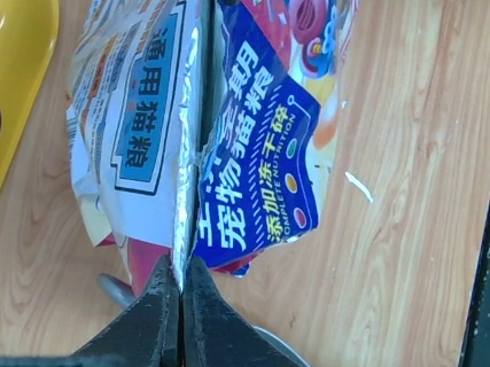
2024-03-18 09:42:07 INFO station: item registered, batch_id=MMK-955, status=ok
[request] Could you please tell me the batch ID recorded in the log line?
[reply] MMK-955
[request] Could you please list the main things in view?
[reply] Pet food packaging, a yellow object, gripper jaws
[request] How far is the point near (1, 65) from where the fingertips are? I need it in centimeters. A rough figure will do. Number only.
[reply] 31
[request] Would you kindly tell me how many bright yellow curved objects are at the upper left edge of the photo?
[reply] There is one bright yellow curved object at the upper left edge.
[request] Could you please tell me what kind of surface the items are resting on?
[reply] A light wood-grain surface
